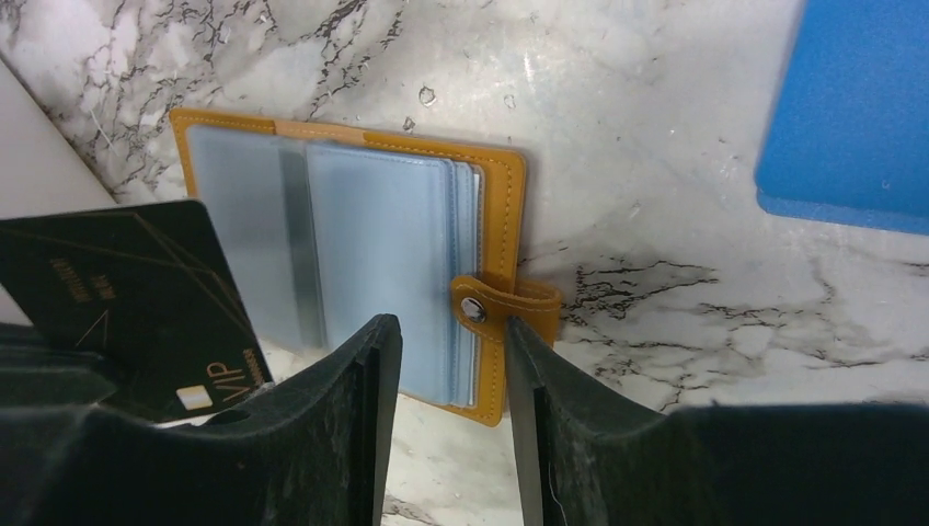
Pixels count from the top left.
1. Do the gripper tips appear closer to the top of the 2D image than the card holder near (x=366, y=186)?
No.
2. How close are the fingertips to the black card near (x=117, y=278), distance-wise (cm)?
9.3 centimeters away.
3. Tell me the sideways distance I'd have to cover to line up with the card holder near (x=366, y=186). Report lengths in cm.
Should be 2.9 centimeters left.
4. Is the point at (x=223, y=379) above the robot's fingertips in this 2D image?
No.
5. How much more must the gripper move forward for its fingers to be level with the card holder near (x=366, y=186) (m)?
0.042 meters in the pointing direction.
